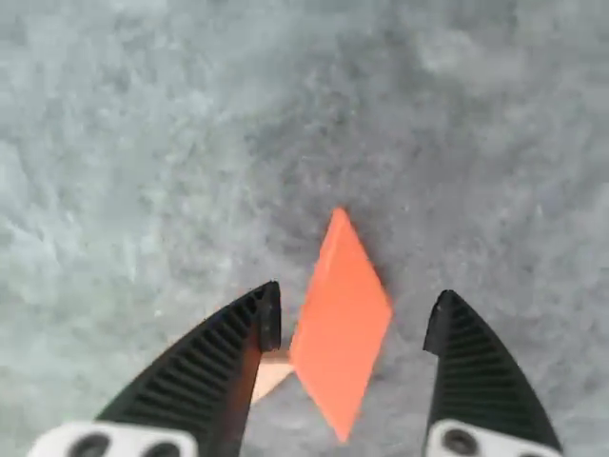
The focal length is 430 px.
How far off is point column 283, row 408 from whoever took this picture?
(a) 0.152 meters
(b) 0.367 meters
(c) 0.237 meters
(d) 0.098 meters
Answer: a
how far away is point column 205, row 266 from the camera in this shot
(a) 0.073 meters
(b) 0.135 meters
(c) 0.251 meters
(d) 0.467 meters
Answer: b
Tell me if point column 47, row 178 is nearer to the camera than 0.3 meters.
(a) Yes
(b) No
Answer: a
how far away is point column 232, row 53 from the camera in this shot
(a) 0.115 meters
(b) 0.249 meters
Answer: a
